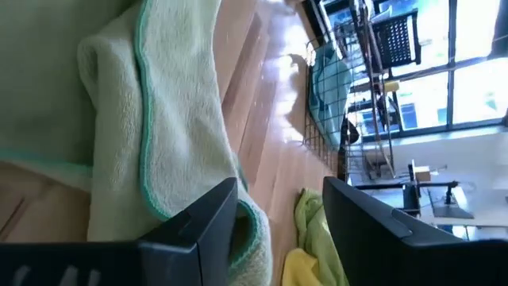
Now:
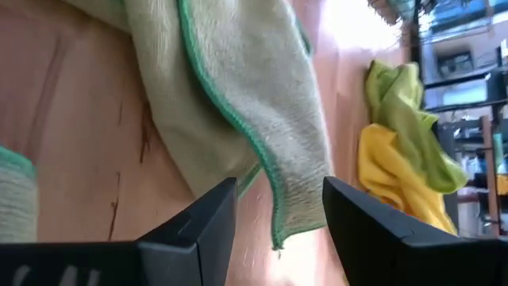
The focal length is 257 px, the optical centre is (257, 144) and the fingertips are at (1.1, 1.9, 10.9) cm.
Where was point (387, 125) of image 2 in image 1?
[311, 251]
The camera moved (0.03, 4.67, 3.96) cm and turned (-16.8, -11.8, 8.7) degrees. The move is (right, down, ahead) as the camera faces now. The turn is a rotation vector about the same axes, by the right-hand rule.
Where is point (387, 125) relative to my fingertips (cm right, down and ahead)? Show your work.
Match in image 1: (311, 251)
Lens distortion: small
Corrected for the turn = (311, 251) rotated by (16.8, 11.8, -8.7) degrees = (374, 161)
Shift in y = 161 - 125 = 36 px
Pixels from centre = 161 - 144 = 17 px
Depth = (focal length × move down - pixels from centre × move ahead) / shift = (257 × 4.67 - 17 × 3.96) / 36 = (1200.19 - 67.32) / 36 = 1132.87 / 36 = 31.5 cm
Right of the camera ≈ 16.2 cm
Down from the camera ≈ -2.2 cm
Offset = (right, down, depth) - fingertips = (16.2, -2.2, 31.5) - (1.1, 1.9, 10.9) = (15.1, -4.1, 20.6) cm
If I closed now, would that point be between the fingertips? no
